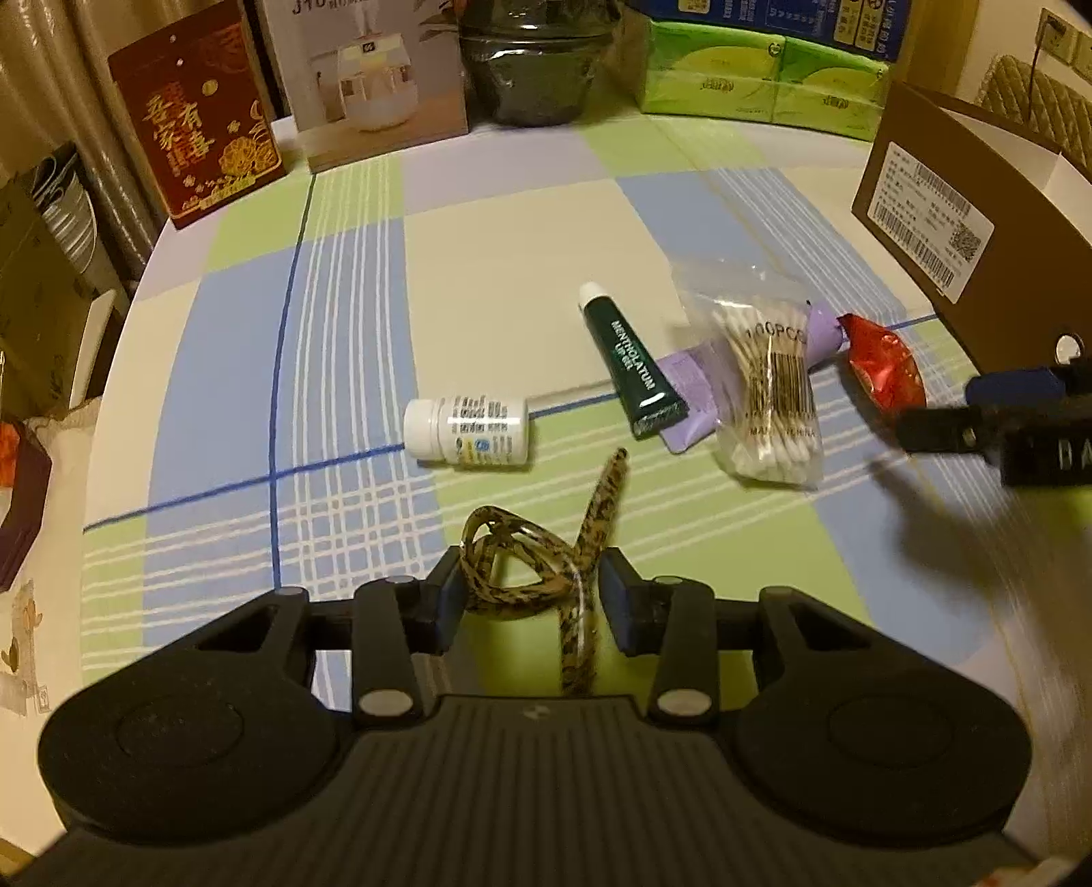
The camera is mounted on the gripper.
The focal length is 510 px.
Verify: width of the white pill bottle > 2 inches? Yes or no?
=> no
The white pill bottle, length end to end (inches)?
=> 2
How far is the white pill bottle from me, looking through this camera (inches)?
=> 7
I want to know how far the checked tablecloth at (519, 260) is from the camera. (in inches)
=> 10
